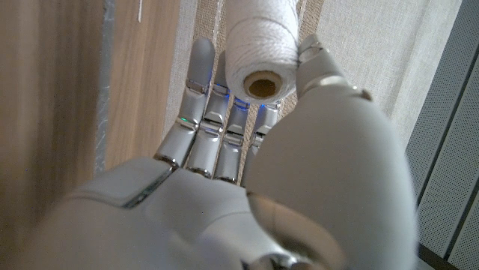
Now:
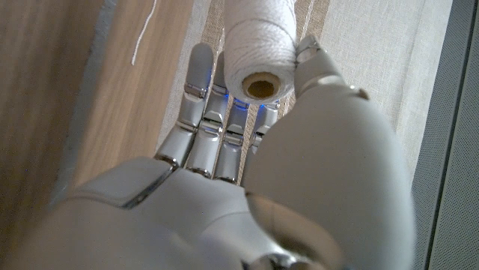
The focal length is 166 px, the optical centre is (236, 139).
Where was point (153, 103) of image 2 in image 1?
[159, 61]
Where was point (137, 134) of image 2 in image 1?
[149, 92]
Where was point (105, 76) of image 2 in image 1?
[118, 34]
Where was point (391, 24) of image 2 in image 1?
out of view
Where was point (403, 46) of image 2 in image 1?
out of view
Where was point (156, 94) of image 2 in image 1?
[161, 53]
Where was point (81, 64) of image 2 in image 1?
[99, 21]
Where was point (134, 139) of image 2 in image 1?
[147, 97]
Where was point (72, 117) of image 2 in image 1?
[99, 73]
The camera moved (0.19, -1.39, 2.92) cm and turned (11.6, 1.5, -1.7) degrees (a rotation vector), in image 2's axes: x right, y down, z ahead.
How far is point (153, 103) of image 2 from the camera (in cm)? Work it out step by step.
Same point in image 1: (159, 61)
Lens distortion: small, but non-square pixels can throw off triangulation
Estimated depth ≈ 31.3 cm
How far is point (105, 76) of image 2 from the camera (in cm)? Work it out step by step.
Same point in image 1: (118, 34)
Lens distortion: small, but non-square pixels can throw off triangulation
Estimated depth ≈ 17.9 cm
